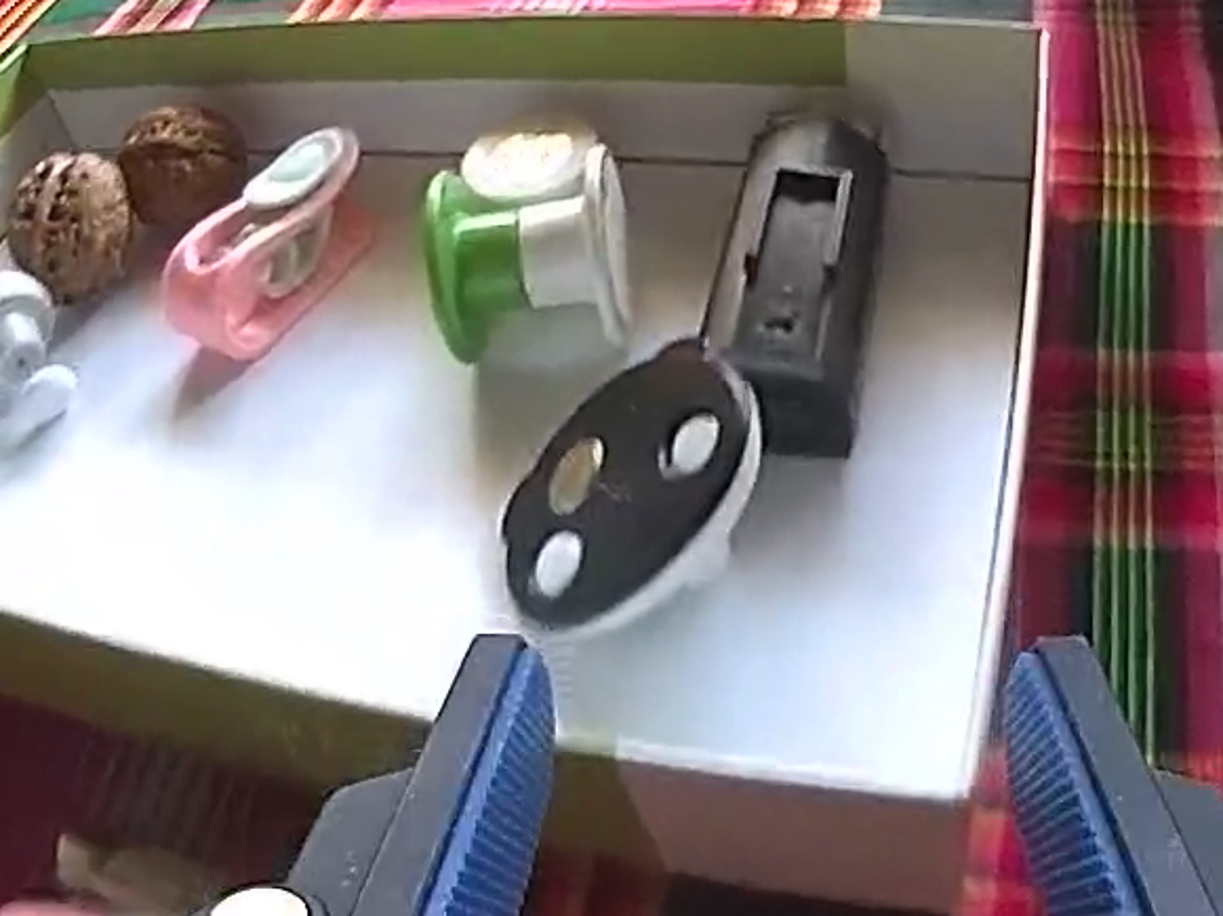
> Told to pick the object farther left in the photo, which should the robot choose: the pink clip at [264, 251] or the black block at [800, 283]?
the pink clip
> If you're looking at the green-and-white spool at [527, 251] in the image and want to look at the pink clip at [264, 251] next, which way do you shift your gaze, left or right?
left
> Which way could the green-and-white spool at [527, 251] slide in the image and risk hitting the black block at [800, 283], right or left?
right
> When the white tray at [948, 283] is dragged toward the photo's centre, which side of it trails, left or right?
right
